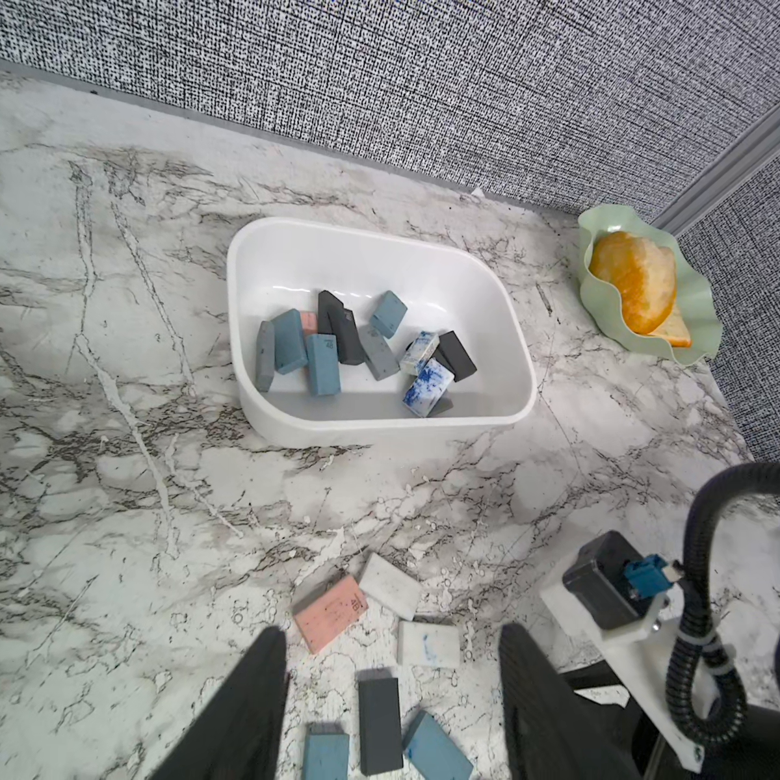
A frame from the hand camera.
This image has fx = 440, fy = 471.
if the hand moves 200mm straight ahead, does it still fall short of the teal eraser seen at (288, 323)
True or false?
True.
Give me the in-plane correction for aiming the gripper at the black eraser seen at (379, 691). Use mm.
4 to the left; 186 down
Is the white storage box seen at (292, 258) positioned to the left or right of the gripper in this frame?
left
Tell me the sideways distance I'd have to cover to line up with the pink eraser seen at (335, 610). Use mm.
32 to the left
Forward gap along the gripper's axis between gripper tips and the pink eraser seen at (335, 610)? Use mm.
127
Would a 120mm advance of the TCP along its approach vector fall short of the blue eraser seen at (322, 345)? True or false?
True.
